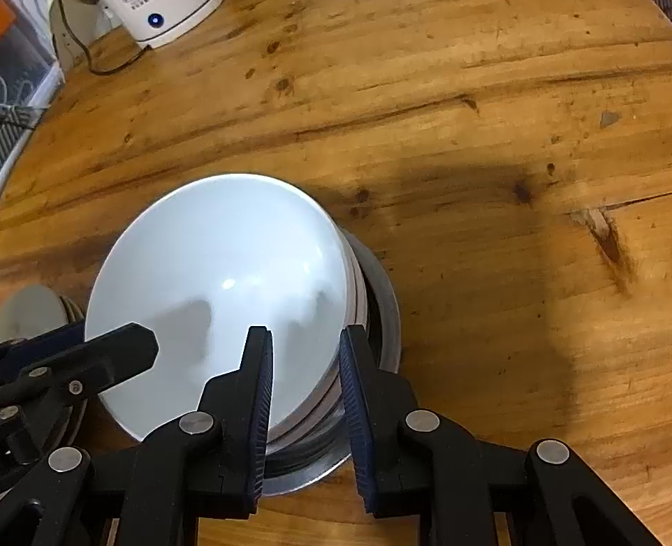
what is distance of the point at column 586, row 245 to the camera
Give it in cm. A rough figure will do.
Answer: 18
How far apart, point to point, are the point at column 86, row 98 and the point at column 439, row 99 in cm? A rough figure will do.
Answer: 47
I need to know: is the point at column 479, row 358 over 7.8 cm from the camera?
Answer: yes
